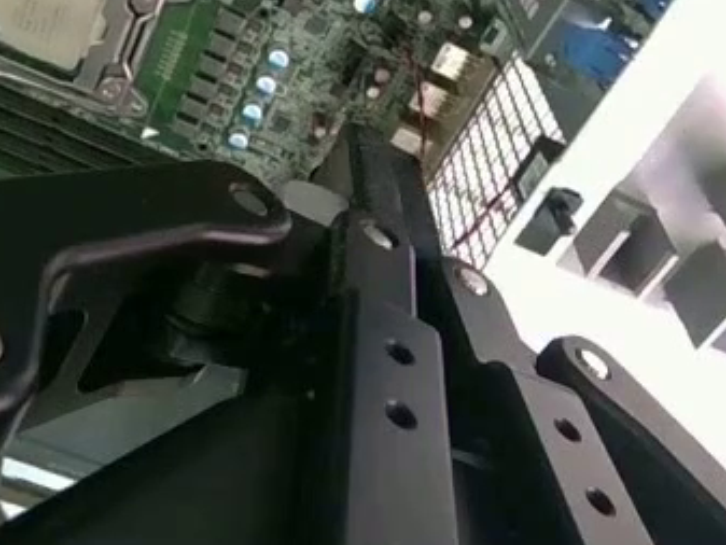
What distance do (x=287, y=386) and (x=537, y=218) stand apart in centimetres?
12.6

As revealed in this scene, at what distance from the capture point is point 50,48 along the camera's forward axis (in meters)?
0.332

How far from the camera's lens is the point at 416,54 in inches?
13.52

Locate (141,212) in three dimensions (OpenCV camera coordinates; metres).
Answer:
(-0.026, -0.007, 0.100)

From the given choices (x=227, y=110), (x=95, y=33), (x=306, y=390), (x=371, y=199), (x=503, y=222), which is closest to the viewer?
(x=306, y=390)

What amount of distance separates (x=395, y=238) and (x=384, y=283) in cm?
1.6

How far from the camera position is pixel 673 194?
401 millimetres

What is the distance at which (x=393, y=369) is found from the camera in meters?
0.093

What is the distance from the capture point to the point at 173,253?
10.1 cm

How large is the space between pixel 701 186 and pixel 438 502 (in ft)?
1.173

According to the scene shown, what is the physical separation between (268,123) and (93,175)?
0.869 feet

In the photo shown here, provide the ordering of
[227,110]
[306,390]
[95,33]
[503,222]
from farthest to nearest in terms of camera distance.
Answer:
[227,110], [95,33], [503,222], [306,390]

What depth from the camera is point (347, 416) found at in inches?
3.24

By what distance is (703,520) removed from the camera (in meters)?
0.105

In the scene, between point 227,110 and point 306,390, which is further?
point 227,110

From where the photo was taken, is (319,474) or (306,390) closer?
(319,474)

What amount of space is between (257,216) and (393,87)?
250 mm

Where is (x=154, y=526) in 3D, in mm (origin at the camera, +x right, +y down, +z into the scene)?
(-17, 21, 70)

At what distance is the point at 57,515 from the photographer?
6.7 centimetres

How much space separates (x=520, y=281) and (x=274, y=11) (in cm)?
17.0

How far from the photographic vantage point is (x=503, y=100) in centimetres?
29.7

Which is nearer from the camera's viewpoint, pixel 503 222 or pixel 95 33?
pixel 503 222

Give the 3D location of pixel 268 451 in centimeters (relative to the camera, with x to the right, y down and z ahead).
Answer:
(-0.9, 1.8, 8.5)
